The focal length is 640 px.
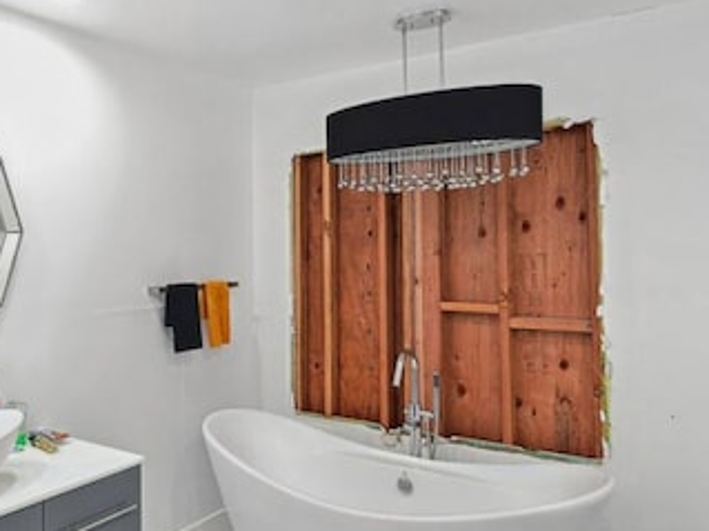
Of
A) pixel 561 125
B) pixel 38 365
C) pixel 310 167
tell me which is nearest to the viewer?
pixel 38 365

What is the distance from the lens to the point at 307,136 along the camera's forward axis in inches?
141

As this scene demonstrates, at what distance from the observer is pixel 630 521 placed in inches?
111

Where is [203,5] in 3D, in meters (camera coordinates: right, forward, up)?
(-0.61, 2.47, 1.04)

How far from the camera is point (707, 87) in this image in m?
2.71

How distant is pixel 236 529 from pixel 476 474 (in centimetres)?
108

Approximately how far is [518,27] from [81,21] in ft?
6.17

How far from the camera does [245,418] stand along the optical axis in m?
3.31

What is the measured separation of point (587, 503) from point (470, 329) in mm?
1087

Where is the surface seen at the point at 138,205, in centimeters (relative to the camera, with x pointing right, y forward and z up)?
(-106, 296, 29)

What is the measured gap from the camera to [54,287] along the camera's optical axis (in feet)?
8.30

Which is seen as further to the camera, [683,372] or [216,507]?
[216,507]

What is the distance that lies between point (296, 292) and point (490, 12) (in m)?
1.74

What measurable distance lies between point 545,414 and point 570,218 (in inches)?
34.9

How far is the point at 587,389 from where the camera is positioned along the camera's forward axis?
117 inches

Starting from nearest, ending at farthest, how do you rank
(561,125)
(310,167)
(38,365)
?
1. (38,365)
2. (561,125)
3. (310,167)

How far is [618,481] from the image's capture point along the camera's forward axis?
286cm

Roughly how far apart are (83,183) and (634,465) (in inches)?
103

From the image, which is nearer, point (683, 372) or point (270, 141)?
point (683, 372)

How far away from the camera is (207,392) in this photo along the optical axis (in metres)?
3.36

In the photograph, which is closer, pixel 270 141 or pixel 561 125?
pixel 561 125

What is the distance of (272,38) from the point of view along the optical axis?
114 inches

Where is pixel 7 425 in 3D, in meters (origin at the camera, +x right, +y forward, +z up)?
(-1.21, 2.06, -0.56)
